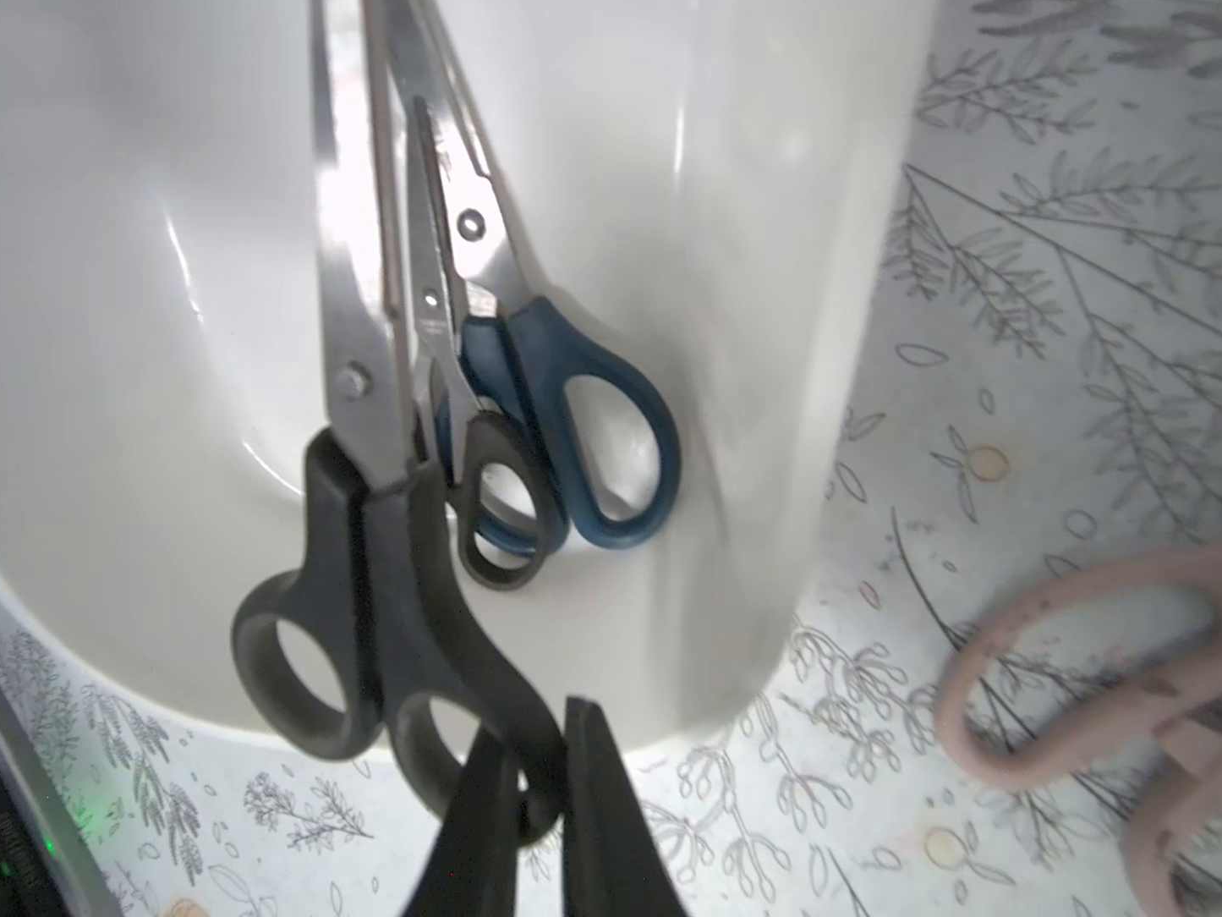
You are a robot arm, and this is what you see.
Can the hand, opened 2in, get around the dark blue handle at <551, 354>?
yep

